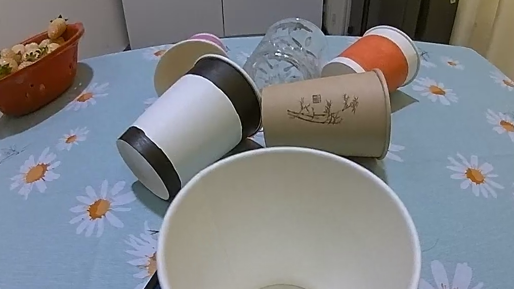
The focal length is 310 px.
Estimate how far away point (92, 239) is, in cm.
18.6
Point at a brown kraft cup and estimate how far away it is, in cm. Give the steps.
Position in the image: (341, 114)
Edge pixels: (262, 114), (390, 114)
Size in the image = 390 - 262 = 128 px
Actual size ≈ 8.7 cm
Distance = focal length * actual size / size in the image = 310 * 8.7 / 128 = 21.1 cm
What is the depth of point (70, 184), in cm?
22.2
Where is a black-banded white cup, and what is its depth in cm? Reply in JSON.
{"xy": [209, 109], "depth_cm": 19.6}
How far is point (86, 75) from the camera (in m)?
0.37
